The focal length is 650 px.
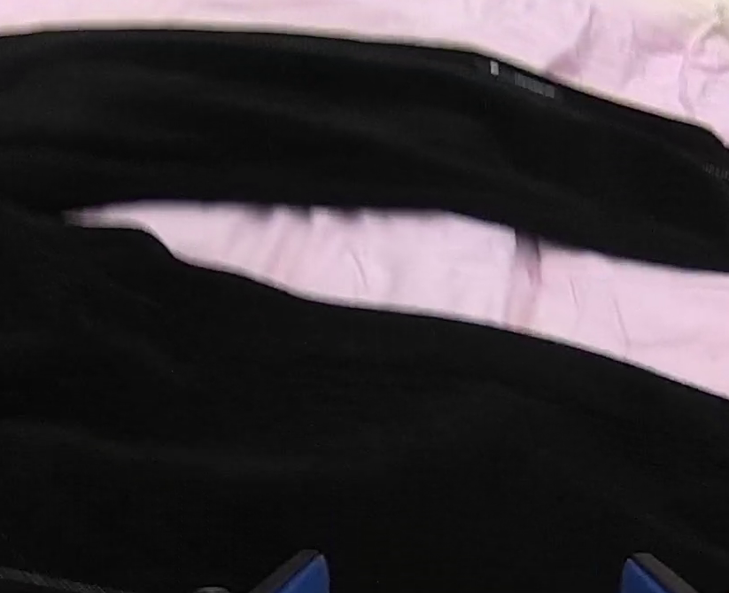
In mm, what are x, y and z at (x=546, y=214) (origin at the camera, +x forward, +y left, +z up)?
(404, -113, 54)

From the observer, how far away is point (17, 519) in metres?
0.27

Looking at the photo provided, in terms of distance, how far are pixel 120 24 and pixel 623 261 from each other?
0.52 metres

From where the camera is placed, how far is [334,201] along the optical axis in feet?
1.36

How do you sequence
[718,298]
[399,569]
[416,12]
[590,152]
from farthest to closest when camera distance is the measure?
[416,12]
[590,152]
[718,298]
[399,569]

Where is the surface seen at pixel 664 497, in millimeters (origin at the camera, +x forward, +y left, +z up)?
(263, -133, -88)

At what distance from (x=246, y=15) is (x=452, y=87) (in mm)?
245

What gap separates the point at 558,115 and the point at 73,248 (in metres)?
0.34

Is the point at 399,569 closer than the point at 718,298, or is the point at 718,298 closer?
the point at 399,569

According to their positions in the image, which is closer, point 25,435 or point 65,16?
point 25,435

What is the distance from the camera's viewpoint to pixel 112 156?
1.427 feet

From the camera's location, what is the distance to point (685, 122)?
1.513ft

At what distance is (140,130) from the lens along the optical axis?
0.44 meters

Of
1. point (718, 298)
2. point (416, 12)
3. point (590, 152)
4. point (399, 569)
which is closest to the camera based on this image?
point (399, 569)

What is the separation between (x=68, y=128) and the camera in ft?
1.46

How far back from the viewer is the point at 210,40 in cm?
51.0

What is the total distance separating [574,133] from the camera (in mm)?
447

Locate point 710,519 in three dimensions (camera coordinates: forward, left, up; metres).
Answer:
(0.252, -0.152, -0.097)

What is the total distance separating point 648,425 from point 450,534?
4.42 inches

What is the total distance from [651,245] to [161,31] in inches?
16.96

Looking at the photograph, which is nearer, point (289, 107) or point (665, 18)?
point (289, 107)

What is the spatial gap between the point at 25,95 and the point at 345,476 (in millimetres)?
426

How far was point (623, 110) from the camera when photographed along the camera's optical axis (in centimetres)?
47.3
